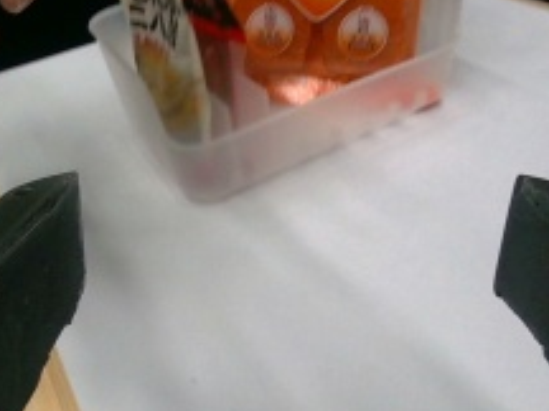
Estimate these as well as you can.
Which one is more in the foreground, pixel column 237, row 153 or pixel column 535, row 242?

Comparing how far pixel column 237, row 153 and pixel column 535, row 242 are from the camera, the nearer is pixel column 535, row 242.

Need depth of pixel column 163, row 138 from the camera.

Pixel column 163, row 138 has a depth from the camera of 321mm.

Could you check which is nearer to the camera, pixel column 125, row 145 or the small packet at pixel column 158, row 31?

Of the two, pixel column 125, row 145 and the small packet at pixel column 158, row 31, the one nearest the camera is the small packet at pixel column 158, row 31.

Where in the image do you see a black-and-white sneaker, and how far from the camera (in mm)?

The camera can't see the black-and-white sneaker from here.

